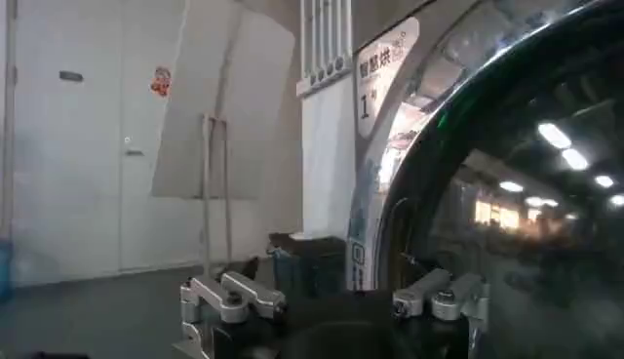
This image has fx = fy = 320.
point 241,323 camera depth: 0.17m
